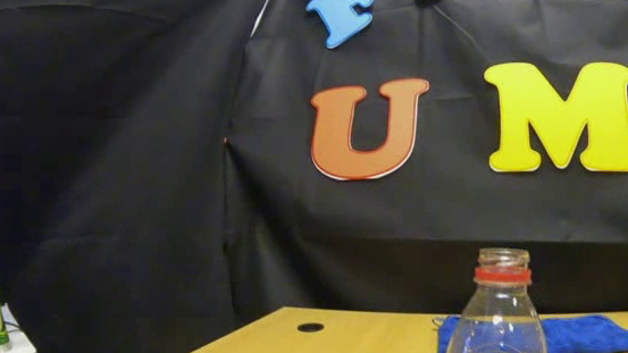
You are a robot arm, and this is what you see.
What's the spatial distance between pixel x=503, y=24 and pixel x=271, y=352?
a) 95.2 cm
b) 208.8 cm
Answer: a
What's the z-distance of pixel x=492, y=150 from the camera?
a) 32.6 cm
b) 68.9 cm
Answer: b
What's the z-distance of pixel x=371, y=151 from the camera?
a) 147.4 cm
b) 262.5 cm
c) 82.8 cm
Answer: c
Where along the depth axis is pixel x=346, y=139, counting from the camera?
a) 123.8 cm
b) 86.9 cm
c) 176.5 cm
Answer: b
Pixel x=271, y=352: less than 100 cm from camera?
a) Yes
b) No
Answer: a
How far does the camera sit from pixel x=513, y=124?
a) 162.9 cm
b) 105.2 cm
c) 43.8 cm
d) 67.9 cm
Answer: d
